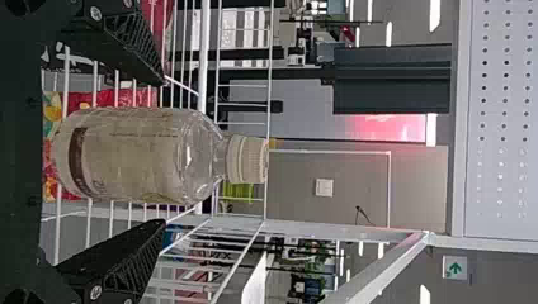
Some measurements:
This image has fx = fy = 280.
Edge to edge, the bottle spans 0.057 metres.
The bottle is at a depth of 0.155 metres.
In real life, the bottle is about 0.127 metres long.
